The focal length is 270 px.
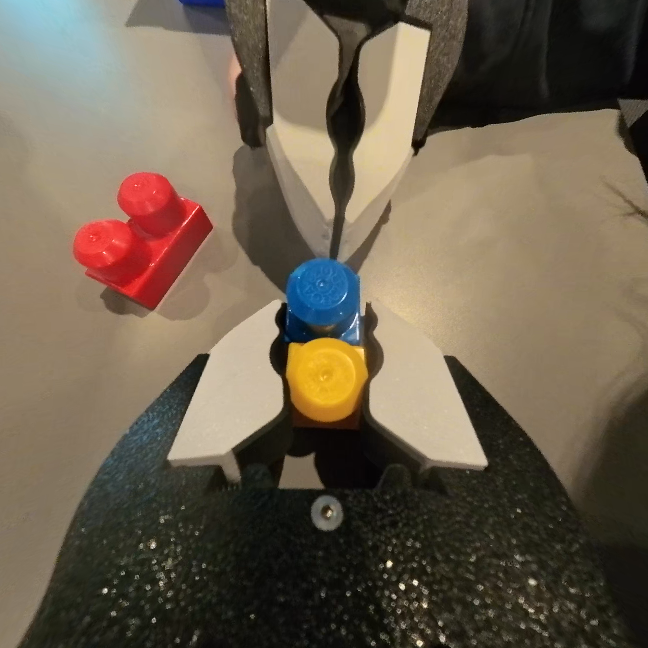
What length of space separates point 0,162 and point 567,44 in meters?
0.387

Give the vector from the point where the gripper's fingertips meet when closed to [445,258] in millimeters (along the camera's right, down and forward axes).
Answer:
(74, -31, 22)

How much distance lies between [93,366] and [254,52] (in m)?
0.163

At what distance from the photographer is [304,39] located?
0.328 feet

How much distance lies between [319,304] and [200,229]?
11.2cm

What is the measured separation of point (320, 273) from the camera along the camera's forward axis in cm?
9.8

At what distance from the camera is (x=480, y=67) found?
17.6 centimetres

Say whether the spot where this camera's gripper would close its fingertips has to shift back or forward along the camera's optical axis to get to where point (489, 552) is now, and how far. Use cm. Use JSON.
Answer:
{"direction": "back", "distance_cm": 9.9}

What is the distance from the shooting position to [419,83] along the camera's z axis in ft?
0.356

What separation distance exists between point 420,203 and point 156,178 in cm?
15.4

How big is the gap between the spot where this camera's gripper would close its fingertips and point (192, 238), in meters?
0.090

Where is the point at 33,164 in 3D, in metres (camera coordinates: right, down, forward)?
(-0.203, -0.111, 0.190)

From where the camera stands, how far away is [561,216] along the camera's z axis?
17.5 centimetres

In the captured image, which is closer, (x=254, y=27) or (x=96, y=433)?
(x=254, y=27)

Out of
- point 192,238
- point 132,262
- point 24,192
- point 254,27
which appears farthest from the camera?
point 24,192

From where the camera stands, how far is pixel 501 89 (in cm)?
18.8

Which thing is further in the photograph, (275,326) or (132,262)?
(132,262)

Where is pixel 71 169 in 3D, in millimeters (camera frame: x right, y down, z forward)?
(-175, -107, 189)

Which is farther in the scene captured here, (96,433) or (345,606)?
(96,433)

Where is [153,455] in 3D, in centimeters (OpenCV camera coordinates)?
(-3.9, 3.0, 6.2)

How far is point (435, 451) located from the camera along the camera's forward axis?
0.211ft

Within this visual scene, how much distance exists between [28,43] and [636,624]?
1.767 feet

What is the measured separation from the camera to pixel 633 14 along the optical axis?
16.4cm

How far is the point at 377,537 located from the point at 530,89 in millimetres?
277

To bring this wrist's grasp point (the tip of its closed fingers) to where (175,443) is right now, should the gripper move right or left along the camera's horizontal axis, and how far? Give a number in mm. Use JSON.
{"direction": "left", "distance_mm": 36}

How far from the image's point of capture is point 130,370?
5.71 inches

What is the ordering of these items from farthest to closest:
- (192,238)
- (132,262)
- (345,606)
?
(192,238) > (132,262) > (345,606)
